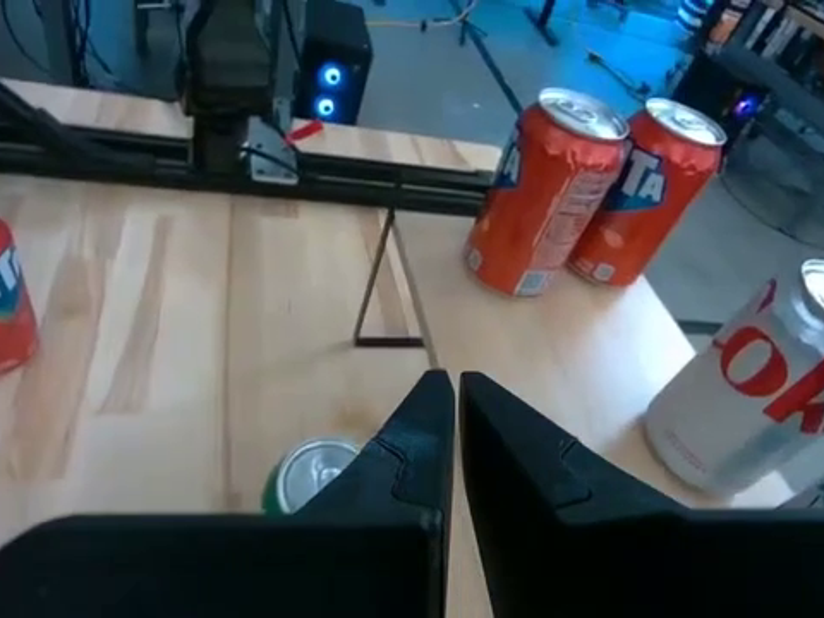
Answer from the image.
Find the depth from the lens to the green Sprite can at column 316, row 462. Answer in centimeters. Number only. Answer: 28.0
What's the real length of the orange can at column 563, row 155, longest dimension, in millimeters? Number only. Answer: 127
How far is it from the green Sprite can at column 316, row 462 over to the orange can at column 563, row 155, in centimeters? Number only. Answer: 20.6
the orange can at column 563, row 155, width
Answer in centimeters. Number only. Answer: 6.2
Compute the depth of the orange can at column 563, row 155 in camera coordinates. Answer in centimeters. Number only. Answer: 29.9
